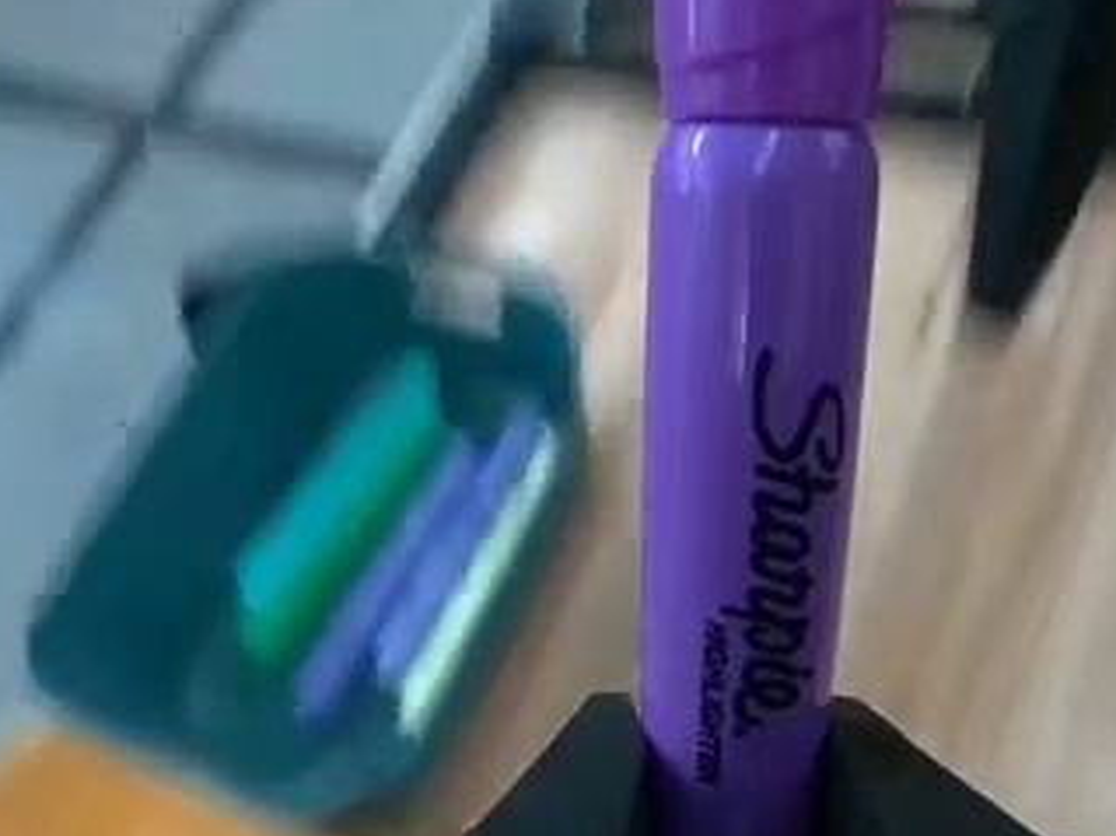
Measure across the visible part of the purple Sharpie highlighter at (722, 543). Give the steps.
Physical span: about 1.5 cm
Endpoints: (644, 539), (843, 551)
Apparent span = sqrt((843 - 644)^2 + (551 - 539)^2) = 199 px
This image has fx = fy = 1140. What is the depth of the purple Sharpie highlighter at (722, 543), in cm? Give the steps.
Distance from the camera = focal length * physical span / apparent span = 1140 * 1.5 / 199 = 8.6 cm
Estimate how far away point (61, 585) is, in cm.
38.5
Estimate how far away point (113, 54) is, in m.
2.066
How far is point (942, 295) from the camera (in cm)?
44.9
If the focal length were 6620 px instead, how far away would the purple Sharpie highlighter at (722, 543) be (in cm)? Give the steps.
Distance from the camera = focal length * physical span / apparent span = 6620 * 1.5 / 199 = 49.9 cm
